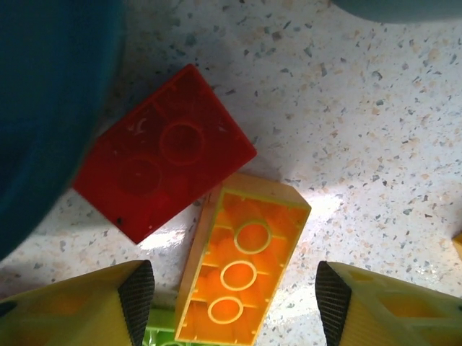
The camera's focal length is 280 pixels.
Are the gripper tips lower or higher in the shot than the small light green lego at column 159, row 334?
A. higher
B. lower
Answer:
A
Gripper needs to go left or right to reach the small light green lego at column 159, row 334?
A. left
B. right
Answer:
A
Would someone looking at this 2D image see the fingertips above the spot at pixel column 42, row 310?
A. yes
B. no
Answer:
A
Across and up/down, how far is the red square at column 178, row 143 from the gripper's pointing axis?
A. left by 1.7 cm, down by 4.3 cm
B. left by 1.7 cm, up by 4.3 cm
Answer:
B
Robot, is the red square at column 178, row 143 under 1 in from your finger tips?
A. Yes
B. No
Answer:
B
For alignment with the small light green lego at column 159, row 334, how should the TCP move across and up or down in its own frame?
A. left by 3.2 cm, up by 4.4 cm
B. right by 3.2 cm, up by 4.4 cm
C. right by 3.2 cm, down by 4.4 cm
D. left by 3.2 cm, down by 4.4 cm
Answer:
D
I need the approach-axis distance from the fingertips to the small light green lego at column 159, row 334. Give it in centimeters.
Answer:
0.7 cm
